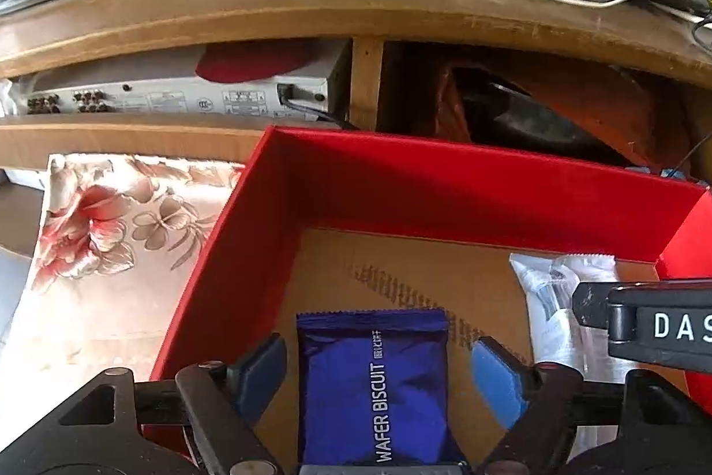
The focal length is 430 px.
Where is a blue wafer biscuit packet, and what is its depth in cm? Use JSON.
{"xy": [371, 370], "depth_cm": 20.1}
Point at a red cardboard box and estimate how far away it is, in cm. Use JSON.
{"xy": [291, 245], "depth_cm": 26.0}
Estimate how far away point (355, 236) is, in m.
0.272
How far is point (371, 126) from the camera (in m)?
0.308
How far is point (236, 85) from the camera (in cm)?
28.8
